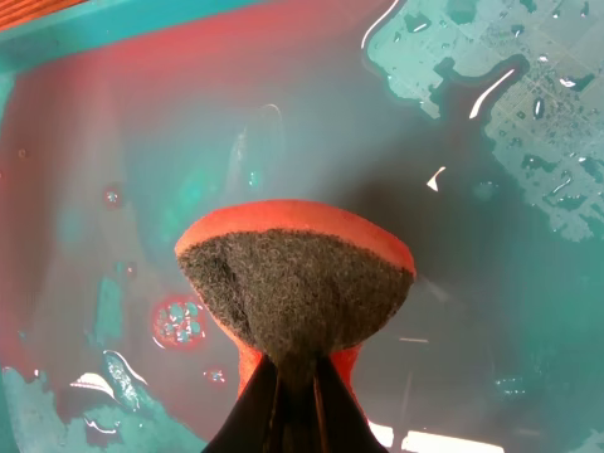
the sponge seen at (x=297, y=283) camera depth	89 mm
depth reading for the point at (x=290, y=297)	88 mm
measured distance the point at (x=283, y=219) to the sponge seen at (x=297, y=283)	16 mm
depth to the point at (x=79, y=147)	219 mm
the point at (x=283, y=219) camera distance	95 mm
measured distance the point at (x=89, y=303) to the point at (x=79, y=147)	90 mm
